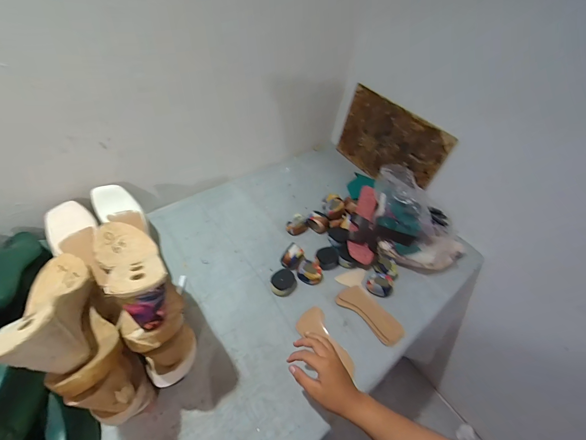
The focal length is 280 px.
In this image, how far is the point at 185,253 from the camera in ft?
2.367

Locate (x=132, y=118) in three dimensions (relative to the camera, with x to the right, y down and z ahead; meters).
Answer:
(-0.360, -0.226, 0.620)

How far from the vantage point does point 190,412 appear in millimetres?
507

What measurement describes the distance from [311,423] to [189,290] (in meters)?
0.376

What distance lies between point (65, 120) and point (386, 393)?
1519mm

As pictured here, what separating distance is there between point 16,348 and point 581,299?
88.6 cm

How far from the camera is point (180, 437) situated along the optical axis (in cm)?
48.1

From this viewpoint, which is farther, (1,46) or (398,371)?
(398,371)

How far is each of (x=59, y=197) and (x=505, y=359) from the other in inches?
50.57

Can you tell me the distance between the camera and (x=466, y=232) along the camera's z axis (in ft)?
2.456

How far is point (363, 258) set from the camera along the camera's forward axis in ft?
2.362

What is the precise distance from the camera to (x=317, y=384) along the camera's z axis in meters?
0.431

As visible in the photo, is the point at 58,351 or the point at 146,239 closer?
the point at 58,351

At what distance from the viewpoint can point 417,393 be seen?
1243 mm

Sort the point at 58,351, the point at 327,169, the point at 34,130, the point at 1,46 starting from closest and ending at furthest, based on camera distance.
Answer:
1. the point at 58,351
2. the point at 1,46
3. the point at 34,130
4. the point at 327,169

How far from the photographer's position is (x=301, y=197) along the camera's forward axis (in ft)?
2.968

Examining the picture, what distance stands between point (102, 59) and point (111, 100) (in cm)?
7.6

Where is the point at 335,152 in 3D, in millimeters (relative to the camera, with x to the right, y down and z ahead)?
(164, -258, 1058)

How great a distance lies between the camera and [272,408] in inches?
20.55

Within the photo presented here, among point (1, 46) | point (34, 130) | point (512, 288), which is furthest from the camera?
point (512, 288)

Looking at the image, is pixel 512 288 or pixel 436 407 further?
pixel 436 407

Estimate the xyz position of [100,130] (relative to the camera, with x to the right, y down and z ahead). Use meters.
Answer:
(-0.417, -0.194, 0.599)

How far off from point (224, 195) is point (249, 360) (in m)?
0.492
